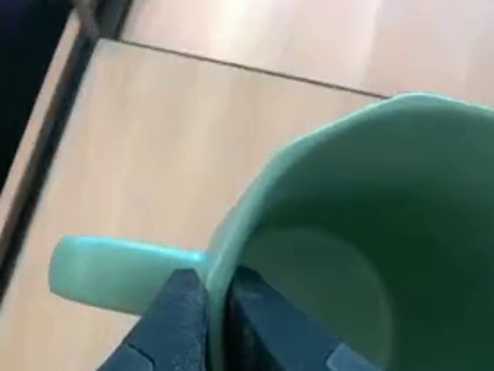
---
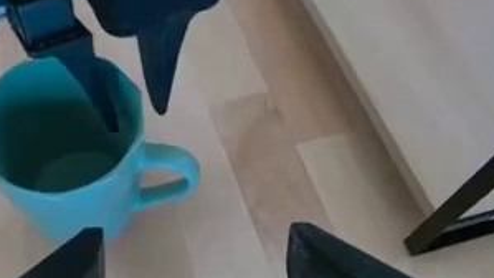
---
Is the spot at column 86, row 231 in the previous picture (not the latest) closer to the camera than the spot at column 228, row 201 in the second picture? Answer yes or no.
yes

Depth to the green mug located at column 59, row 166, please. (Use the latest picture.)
about 34.3 cm

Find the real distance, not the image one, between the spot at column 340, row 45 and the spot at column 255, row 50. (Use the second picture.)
about 7.4 cm

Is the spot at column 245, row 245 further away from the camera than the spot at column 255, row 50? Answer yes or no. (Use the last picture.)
no

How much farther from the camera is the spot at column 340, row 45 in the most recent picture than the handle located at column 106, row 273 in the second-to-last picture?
27.0 cm

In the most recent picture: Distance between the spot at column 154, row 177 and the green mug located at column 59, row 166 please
about 6.3 cm

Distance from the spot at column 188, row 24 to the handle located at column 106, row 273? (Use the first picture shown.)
about 27.0 cm

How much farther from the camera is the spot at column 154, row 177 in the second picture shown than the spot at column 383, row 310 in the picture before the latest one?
18.8 cm

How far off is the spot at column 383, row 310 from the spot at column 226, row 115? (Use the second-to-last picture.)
about 14.7 cm

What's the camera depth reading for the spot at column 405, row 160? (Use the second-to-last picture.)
about 13.4 cm

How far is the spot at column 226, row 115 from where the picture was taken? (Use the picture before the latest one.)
about 28.6 cm

